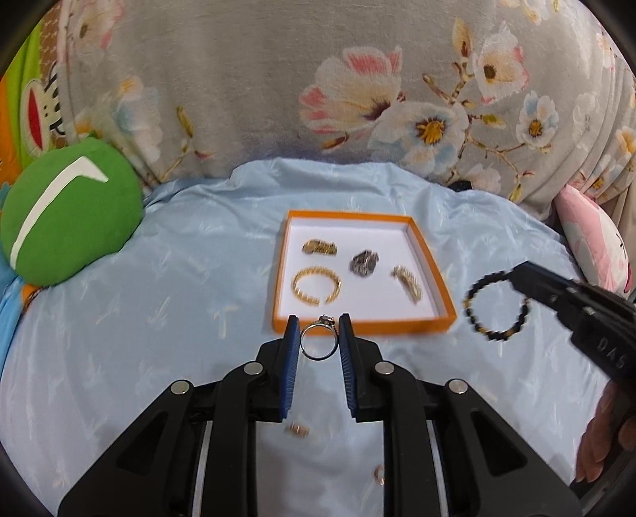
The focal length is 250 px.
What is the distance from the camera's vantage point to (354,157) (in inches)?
18.24

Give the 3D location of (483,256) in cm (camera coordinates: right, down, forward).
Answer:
(30.8, -0.4, 37.9)

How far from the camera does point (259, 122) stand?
15.28 inches

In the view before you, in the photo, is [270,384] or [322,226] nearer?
[270,384]

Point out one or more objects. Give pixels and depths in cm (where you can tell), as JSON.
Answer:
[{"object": "floral grey blanket", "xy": [318, 80], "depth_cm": 33.0}, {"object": "pink pillow", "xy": [592, 235]}, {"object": "orange-rimmed tray", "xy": [430, 264], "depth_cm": 31.9}, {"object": "silver ring", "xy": [319, 342]}, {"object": "green round cushion", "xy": [68, 211]}, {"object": "silver watch", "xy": [364, 263], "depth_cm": 32.4}]

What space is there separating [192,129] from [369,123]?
0.33 meters

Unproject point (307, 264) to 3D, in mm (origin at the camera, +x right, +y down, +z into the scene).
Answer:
(-14, 8, 336)

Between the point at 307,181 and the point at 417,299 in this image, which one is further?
the point at 307,181

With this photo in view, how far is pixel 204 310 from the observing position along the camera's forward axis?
0.869 feet

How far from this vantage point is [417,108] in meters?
0.37

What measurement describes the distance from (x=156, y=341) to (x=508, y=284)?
530 mm

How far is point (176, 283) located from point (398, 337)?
287 mm

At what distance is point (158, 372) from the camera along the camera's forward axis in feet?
0.64

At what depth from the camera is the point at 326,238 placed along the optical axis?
1.240 ft

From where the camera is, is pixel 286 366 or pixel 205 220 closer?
pixel 286 366

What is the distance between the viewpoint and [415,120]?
1.283ft

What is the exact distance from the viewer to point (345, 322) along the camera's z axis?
113 mm

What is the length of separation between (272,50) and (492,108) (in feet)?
1.46
